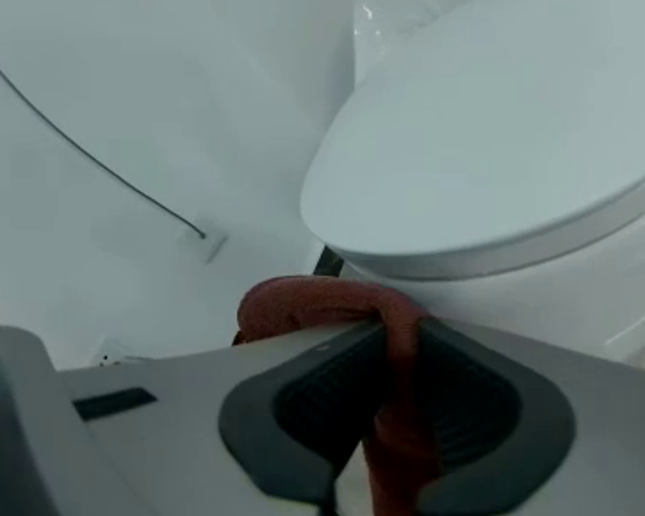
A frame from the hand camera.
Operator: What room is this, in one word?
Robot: Bathroom
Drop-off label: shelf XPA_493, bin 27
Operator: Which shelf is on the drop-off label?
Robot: Shelf XPA_493
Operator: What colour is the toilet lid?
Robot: The toilet lid is white.
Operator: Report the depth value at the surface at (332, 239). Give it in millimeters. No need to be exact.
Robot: 140
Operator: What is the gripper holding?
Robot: A reddish-brown cloth
